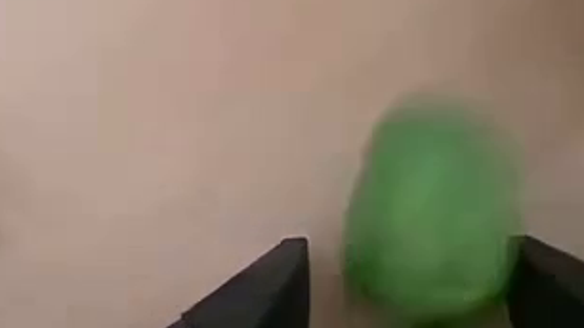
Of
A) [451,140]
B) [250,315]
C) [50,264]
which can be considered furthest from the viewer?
[50,264]

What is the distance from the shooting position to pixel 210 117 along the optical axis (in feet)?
0.406

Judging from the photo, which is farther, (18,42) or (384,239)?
(18,42)

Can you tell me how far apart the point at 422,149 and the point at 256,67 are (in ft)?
0.141

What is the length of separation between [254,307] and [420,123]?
1.84 inches

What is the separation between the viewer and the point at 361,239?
0.315 feet

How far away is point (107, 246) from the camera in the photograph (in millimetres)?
120

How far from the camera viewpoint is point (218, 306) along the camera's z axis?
0.078 metres

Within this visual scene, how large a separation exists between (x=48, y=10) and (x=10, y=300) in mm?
59

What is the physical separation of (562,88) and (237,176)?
0.215ft

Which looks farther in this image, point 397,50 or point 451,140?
point 397,50

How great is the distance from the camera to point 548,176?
11.3 centimetres

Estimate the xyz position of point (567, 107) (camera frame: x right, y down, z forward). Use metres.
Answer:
(0.054, -0.011, 0.116)

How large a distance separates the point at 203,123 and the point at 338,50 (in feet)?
0.100

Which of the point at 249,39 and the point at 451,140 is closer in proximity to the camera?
the point at 451,140

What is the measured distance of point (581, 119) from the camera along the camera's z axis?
0.377 feet

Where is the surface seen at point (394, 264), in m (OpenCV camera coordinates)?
(0.015, 0.015, 0.090)

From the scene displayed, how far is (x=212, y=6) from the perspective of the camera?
129 mm

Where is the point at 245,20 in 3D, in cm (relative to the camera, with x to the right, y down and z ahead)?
(-0.9, -2.9, 12.7)

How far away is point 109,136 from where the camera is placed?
125 millimetres

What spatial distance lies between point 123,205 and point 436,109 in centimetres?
6.3

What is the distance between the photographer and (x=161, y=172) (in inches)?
4.82

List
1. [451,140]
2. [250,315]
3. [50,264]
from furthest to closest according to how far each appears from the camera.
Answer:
[50,264], [451,140], [250,315]
